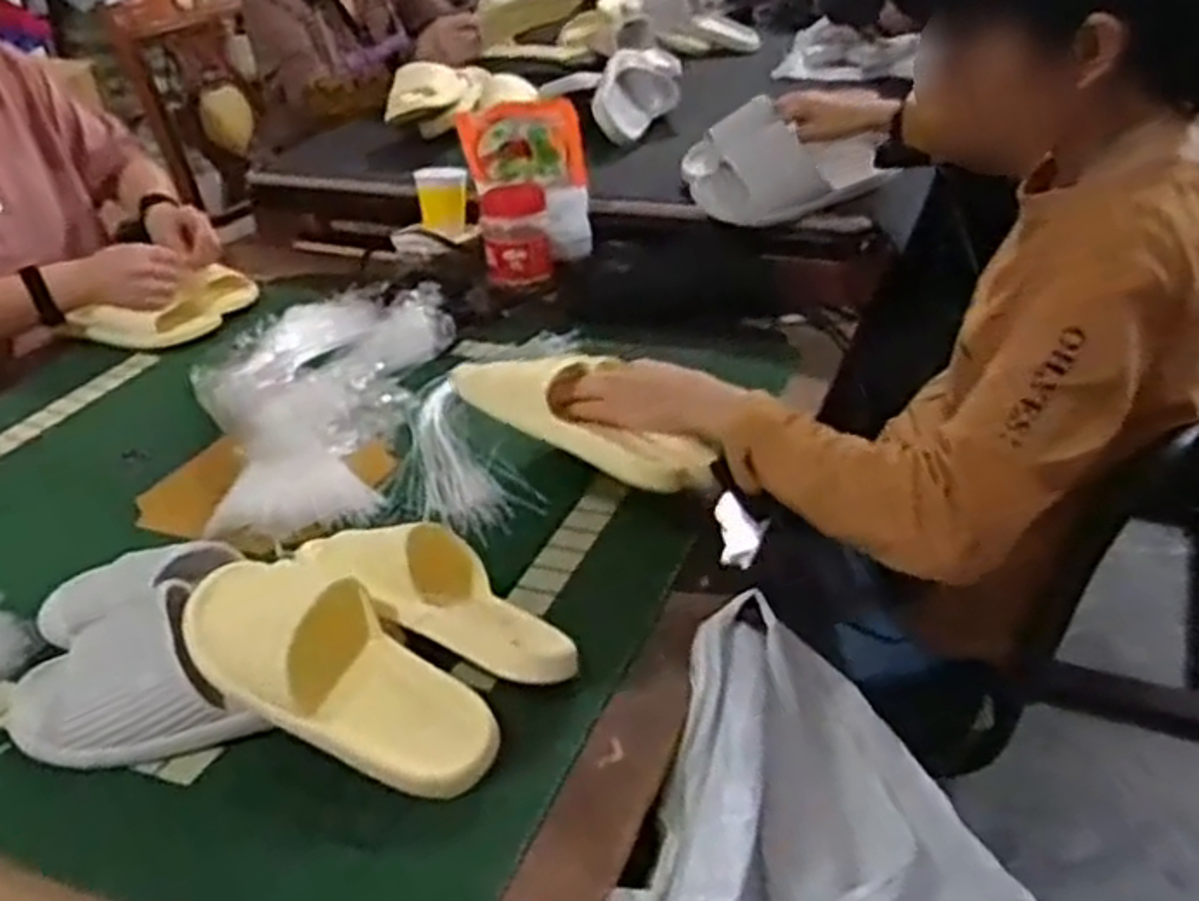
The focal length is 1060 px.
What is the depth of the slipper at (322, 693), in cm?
74.3
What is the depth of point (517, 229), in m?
1.442
